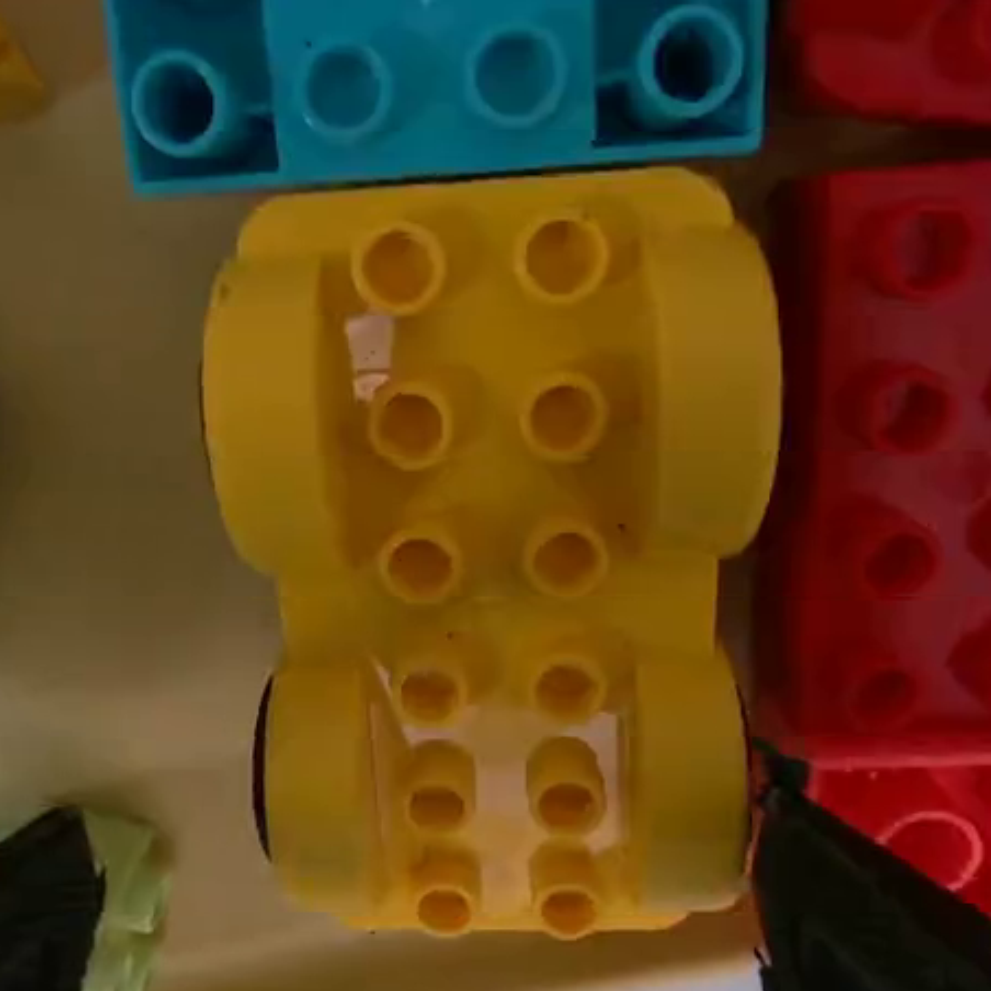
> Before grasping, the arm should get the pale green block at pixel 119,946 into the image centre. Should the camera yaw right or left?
left
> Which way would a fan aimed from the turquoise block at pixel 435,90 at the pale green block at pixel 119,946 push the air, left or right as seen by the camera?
left
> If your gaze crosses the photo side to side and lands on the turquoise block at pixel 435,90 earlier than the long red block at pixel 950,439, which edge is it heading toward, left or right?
right
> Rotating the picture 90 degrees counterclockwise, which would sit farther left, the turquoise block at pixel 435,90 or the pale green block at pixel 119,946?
the turquoise block
